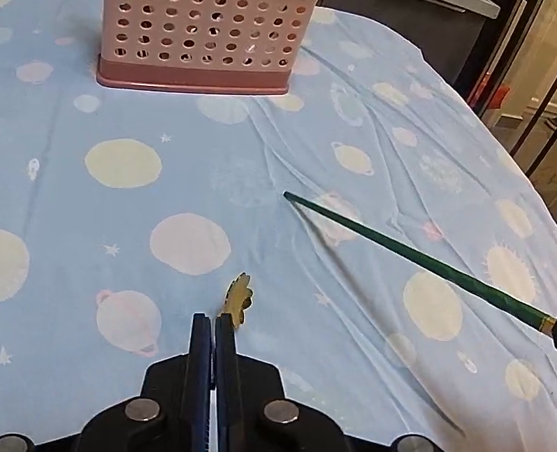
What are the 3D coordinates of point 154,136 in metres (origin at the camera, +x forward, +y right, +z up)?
(0.312, -0.093, 0.068)

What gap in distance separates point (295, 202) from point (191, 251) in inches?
3.51

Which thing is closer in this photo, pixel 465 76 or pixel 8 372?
pixel 8 372

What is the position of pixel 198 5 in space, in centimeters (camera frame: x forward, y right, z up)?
(30.7, -5.9, 17.6)

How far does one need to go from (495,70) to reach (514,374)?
1038 millimetres

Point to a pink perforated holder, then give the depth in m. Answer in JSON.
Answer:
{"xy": [209, 15], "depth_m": 0.316}

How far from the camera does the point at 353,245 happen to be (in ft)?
0.98

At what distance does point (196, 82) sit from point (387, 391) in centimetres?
29.3

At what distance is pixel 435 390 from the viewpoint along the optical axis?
0.796 ft

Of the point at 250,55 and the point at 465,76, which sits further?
the point at 465,76

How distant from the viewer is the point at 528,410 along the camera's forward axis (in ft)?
0.82

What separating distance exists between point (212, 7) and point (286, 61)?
0.323 ft

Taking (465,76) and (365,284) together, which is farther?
(465,76)

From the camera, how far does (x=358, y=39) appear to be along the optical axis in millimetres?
569

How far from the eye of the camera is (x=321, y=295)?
264 millimetres

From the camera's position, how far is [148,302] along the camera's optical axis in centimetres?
22.4

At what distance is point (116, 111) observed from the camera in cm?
31.9

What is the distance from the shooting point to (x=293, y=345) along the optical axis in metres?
0.23
